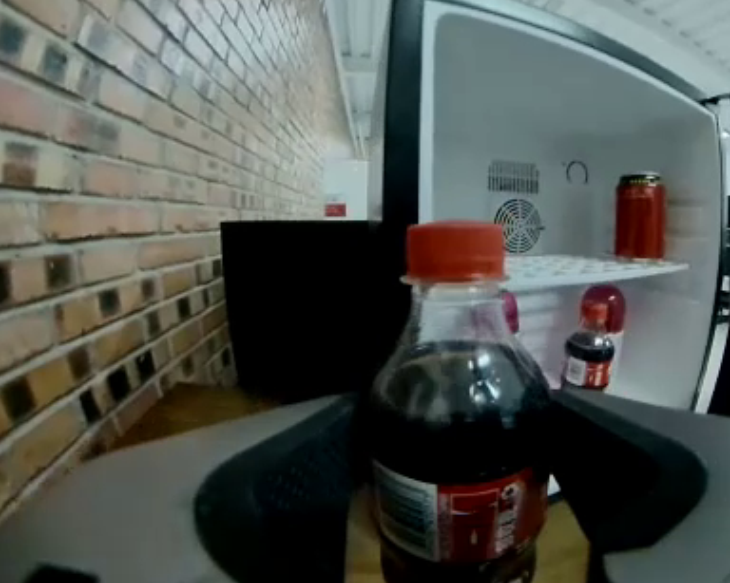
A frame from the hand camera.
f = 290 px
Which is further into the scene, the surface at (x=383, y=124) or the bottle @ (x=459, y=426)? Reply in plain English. The surface at (x=383, y=124).
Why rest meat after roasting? To keep its juices in
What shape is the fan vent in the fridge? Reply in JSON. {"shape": "round"}
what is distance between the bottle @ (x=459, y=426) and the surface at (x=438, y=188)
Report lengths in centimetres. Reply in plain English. They're about 32cm apart.
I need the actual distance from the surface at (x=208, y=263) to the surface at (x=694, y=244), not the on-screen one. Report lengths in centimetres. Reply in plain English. Around 91cm.
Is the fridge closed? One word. No
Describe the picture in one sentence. A gripper holds a bottle of dark soda with a red cap beside a brick wall, in front of an open mini fridge with drinks inside.
